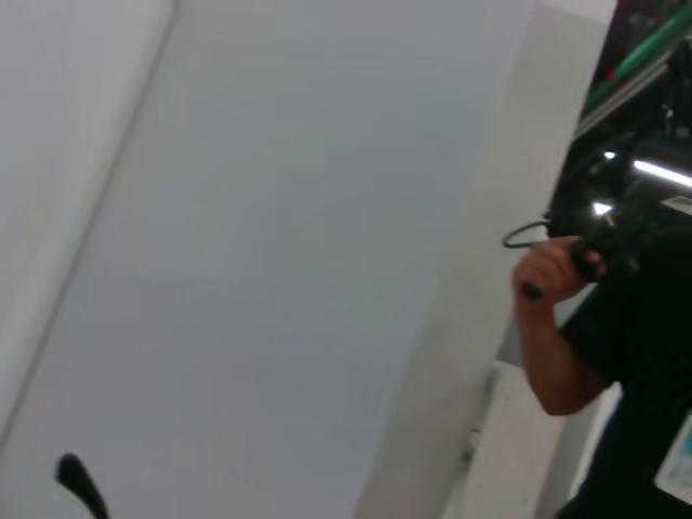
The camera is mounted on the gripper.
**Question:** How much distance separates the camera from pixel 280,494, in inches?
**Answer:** approx. 28.1 inches

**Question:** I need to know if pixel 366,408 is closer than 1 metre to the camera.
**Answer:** yes

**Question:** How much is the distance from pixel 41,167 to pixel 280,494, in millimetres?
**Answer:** approx. 412 millimetres

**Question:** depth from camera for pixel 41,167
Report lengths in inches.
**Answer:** approx. 24.2 inches

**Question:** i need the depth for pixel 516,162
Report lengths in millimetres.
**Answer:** approx. 1678 millimetres

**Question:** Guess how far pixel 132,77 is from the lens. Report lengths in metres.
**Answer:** approx. 0.733 metres

